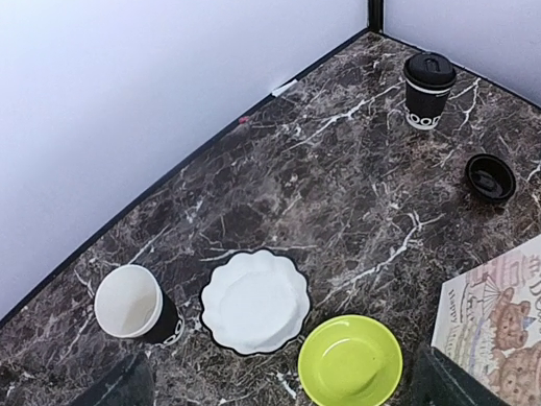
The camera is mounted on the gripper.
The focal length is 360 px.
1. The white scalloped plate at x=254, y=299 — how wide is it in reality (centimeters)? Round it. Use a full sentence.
The breadth of the white scalloped plate at x=254, y=299 is about 13cm.
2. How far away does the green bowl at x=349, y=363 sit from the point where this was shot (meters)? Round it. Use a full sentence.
Measured from the camera, the green bowl at x=349, y=363 is 0.38m away.
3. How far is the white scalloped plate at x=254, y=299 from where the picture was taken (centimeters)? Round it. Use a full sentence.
Along the camera's viewing axis, the white scalloped plate at x=254, y=299 is 45cm out.
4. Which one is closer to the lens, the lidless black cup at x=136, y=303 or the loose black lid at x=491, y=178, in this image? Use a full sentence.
Looking at the lidless black cup at x=136, y=303 and the loose black lid at x=491, y=178, what sits nearer the lens is the lidless black cup.
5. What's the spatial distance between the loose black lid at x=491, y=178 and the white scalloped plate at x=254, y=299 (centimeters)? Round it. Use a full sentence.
The estimated distance from the white scalloped plate at x=254, y=299 to the loose black lid at x=491, y=178 is 41cm.
